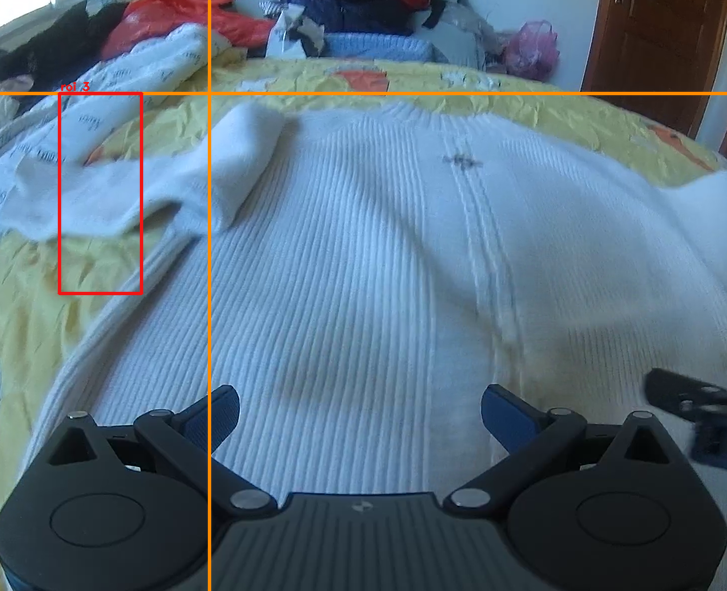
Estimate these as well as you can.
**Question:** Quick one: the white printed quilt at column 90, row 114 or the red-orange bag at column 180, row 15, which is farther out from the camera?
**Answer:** the red-orange bag

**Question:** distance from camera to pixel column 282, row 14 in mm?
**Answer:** 601 millimetres

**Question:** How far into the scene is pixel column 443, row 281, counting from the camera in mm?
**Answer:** 216 millimetres

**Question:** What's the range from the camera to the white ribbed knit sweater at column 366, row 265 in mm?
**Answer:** 224 millimetres

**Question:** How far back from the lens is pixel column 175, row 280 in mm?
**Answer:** 217 millimetres

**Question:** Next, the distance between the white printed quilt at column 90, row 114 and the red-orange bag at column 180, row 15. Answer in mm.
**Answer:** 521 millimetres

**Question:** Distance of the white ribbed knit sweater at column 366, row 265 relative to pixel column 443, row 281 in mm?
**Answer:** 46 millimetres

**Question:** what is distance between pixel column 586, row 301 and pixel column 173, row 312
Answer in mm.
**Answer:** 255 millimetres

